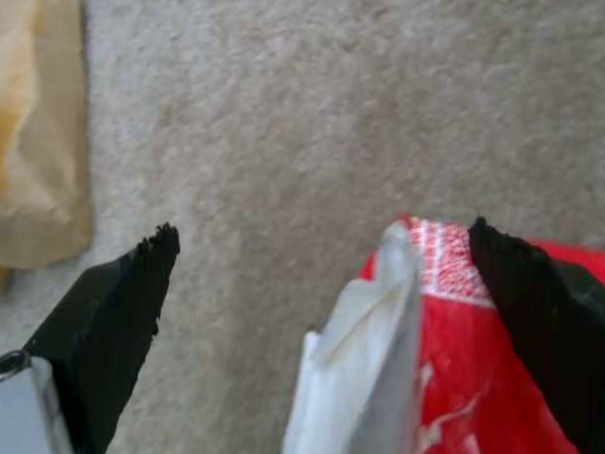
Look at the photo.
**Question:** Kindly provide the distance between the wrapper seen at [452, 390] and the spot at pixel [213, 90].
**Answer:** 14.0 cm.

**Question:** Depth to the wrapper seen at [452, 390], please.
**Answer:** 10.1 cm.

**Question:** Can you tell if the spot at pixel [213, 90] is more than 8 cm away from the camera?
**Answer:** Yes.

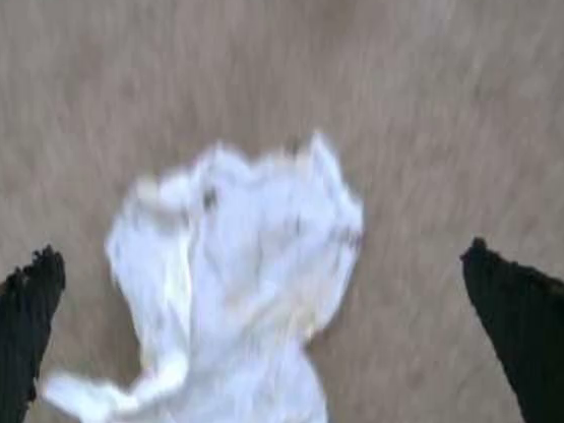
**Question:** Kindly provide the distance between the spot at pixel [105, 318] and the crumpled white tissue seen at [237, 322].
**Answer:** 5.4 cm.

**Question:** Depth to the crumpled white tissue seen at [237, 322], please.
**Answer:** 17.6 cm.

**Question:** Can you tell if the spot at pixel [105, 318] is more than 30 cm away from the camera?
**Answer:** No.

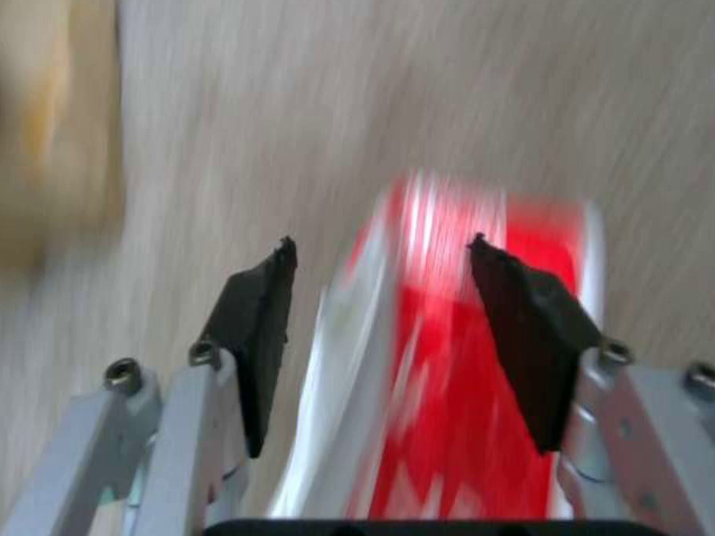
**Question:** Kindly provide the distance between the spot at pixel [660, 346] and the spot at pixel [677, 113].
**Answer:** 6.6 cm.

**Question:** Depth to the spot at pixel [677, 113], please.
**Answer:** 13.9 cm.

**Question:** Can you tell if the spot at pixel [206, 80] is more than 9 cm away from the camera?
**Answer:** Yes.

